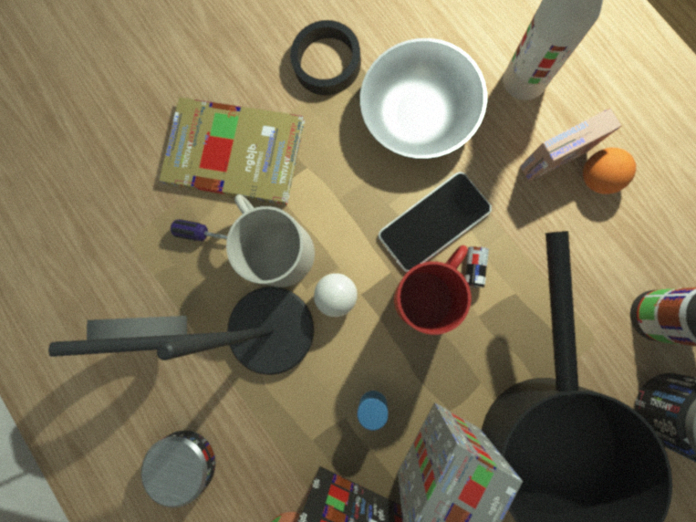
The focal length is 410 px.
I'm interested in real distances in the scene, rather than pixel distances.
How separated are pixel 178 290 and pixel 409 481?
1.251ft

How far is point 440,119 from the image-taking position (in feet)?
1.834

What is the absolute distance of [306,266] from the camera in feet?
1.710

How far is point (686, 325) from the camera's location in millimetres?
419

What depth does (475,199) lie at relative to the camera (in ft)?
1.766

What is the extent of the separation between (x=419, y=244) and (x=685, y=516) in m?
0.458

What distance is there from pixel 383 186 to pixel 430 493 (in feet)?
1.206

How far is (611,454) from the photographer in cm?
49.4

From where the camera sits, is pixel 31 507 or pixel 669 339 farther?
pixel 31 507

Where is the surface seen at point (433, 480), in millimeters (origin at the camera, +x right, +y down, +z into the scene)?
(79, 201, 370)

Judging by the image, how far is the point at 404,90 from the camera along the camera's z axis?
56.7cm

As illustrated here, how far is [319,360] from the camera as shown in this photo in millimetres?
540

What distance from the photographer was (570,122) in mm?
548

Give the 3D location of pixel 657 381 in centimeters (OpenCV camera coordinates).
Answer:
(37.1, 14.5, 48.3)

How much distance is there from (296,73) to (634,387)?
0.601 m

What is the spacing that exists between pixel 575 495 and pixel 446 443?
236mm

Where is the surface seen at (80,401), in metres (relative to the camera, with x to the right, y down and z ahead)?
(-0.364, 0.192, 0.560)

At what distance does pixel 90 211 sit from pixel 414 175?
46.2 centimetres

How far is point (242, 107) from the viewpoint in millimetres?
574
